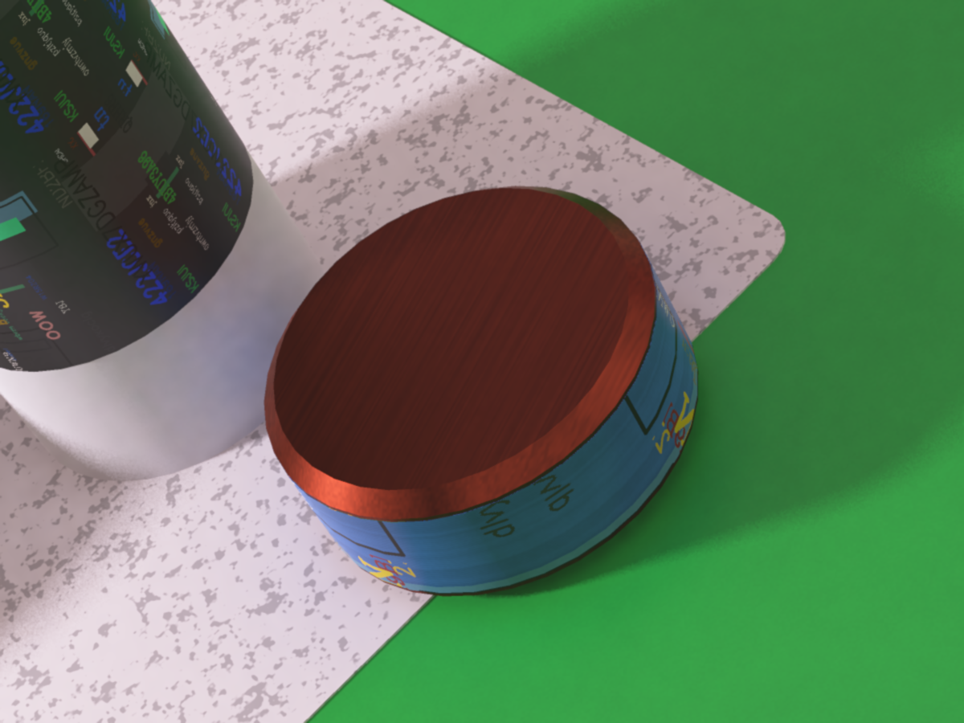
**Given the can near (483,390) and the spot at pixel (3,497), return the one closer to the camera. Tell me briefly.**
The can near (483,390), it seems.

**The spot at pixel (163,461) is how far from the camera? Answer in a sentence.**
Its depth is about 0.612 m.

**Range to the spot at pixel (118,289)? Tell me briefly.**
Close to 0.576 m.

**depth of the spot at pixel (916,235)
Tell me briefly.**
0.576 m, roughly.

